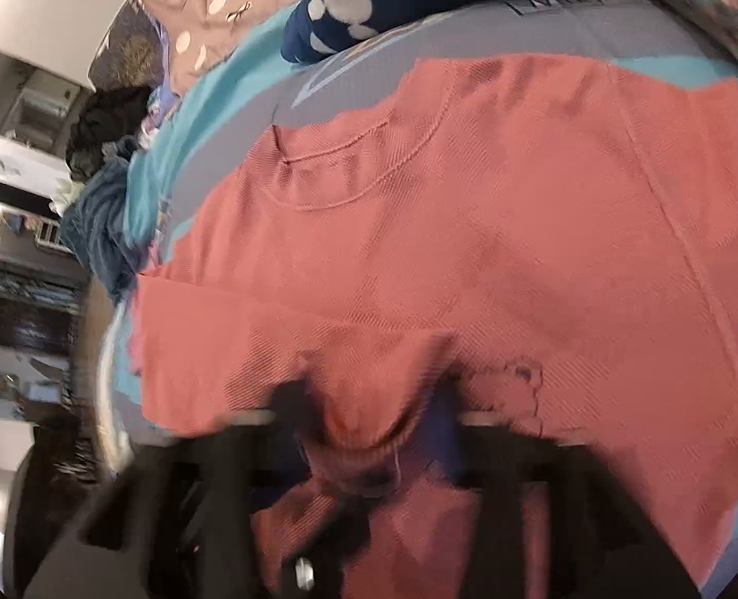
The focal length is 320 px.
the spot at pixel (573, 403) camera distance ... 9.3 cm
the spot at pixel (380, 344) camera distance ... 13.6 cm
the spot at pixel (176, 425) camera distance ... 21.6 cm
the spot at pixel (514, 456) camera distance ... 6.8 cm
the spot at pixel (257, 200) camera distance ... 19.7 cm
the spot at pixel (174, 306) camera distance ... 24.3 cm
